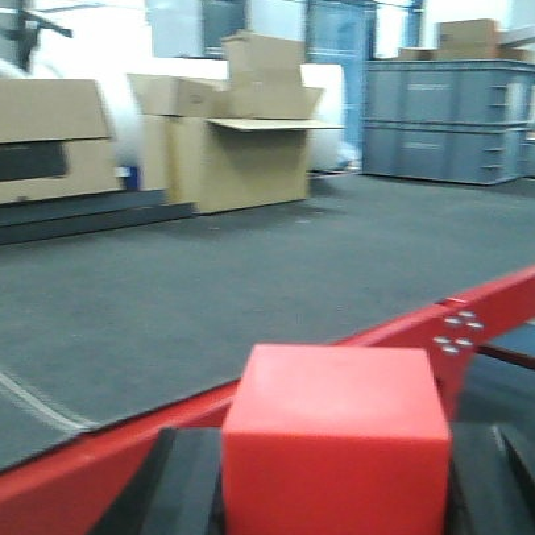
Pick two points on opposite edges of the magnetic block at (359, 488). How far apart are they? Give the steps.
Actual size ~ 3.4 cm
Endpoints: (221, 484), (445, 491)
Apparent size = sqrt((445 - 221)**2 + (491 - 484)**2) = 224 px
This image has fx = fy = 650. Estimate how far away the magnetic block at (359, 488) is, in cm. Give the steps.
Depth = focal length * actual size / apparent size = 650 * 3.4 / 224 = 9.9 cm
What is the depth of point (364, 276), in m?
1.186
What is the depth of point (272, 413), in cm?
10.1
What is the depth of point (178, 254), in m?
1.307
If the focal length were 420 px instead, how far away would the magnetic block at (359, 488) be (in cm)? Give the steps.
Depth = focal length * actual size / apparent size = 420 * 3.4 / 224 = 6.4 cm
